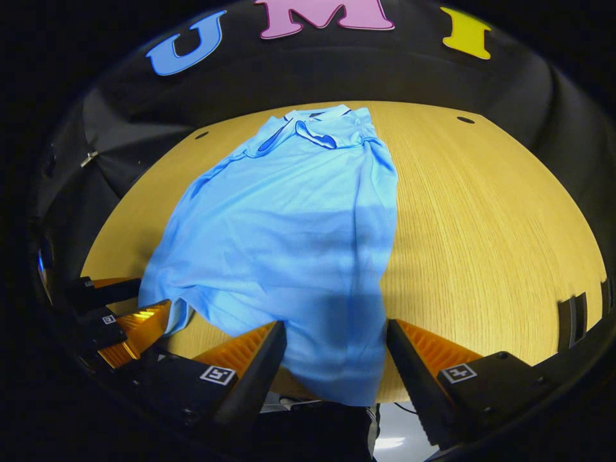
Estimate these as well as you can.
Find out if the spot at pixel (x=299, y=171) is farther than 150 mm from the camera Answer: Yes
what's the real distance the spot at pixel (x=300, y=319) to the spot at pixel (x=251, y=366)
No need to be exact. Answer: I'd say 72 mm.
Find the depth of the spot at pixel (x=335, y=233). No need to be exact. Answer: Approximately 198 mm.
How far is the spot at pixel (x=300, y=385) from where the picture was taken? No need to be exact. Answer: 114 mm from the camera.
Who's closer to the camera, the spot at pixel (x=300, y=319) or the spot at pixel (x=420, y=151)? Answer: The spot at pixel (x=300, y=319) is nearer the lens.
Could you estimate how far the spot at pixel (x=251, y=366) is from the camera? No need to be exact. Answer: 81 mm or so.
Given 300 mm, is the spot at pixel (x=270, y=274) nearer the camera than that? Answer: Yes
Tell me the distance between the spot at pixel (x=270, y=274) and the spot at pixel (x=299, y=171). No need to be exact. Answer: About 168 mm.
